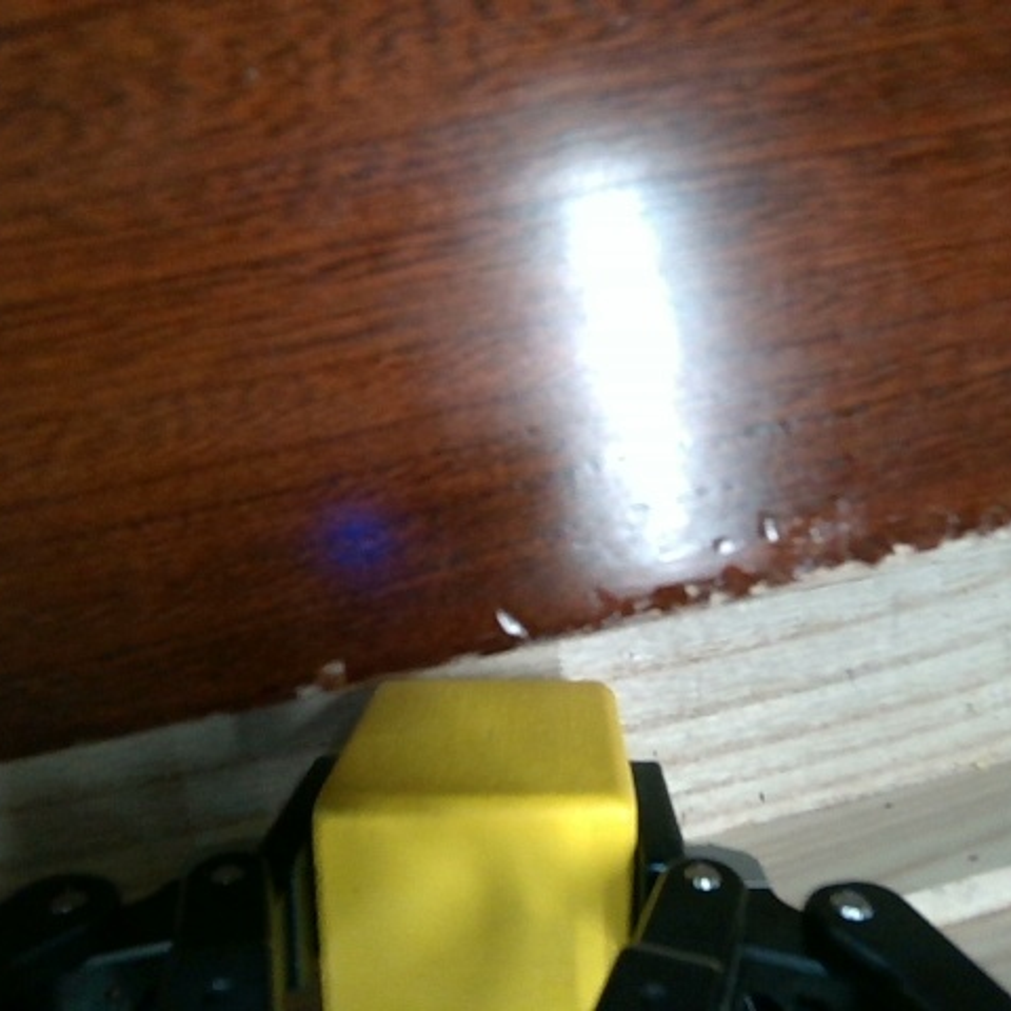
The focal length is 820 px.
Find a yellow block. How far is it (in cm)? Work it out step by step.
Location: (472, 822)
Endpoints: (314, 845), (635, 845)
Span in pixels = 635 - 314 = 321 px
Physical span ≈ 4.9 cm
Distance from the camera = focal length * physical span / span in pixels = 820 * 4.9 / 321 = 12.5 cm
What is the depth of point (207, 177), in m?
0.09
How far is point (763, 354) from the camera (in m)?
0.10
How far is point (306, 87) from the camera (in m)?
0.09
